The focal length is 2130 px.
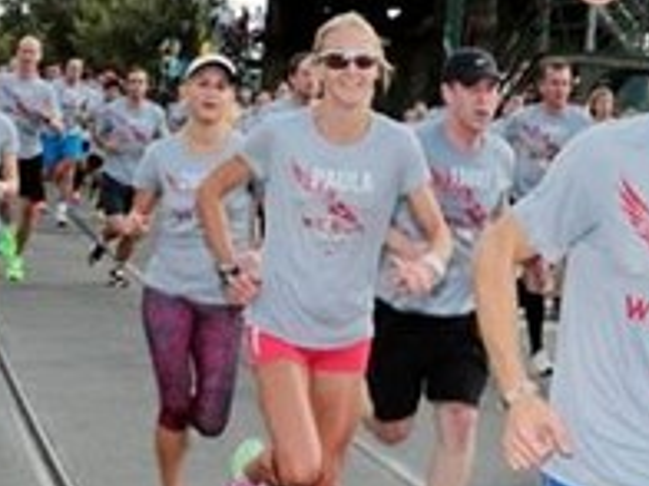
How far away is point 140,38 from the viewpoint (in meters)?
80.0

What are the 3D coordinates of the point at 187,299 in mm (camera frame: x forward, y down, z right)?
(7713, 203, -490)

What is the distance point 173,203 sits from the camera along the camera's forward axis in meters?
8.11

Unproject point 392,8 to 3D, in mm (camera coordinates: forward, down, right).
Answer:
(43933, -4823, 1403)

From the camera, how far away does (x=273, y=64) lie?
153ft

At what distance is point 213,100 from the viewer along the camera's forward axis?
8.44 metres

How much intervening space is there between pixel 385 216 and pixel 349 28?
1.91 ft

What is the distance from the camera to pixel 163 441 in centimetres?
759

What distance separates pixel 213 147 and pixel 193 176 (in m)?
0.23

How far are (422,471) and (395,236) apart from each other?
3000mm

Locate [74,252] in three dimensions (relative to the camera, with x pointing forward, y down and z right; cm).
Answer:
(2182, 11, -251)

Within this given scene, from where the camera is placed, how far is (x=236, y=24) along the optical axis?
6560 cm

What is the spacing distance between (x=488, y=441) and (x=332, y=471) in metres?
4.34

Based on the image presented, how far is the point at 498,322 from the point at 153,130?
16.1 m

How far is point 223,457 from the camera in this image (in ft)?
31.6

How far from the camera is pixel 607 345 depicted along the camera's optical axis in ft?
12.6

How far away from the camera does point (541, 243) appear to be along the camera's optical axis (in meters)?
3.85

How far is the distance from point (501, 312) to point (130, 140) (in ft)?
53.3
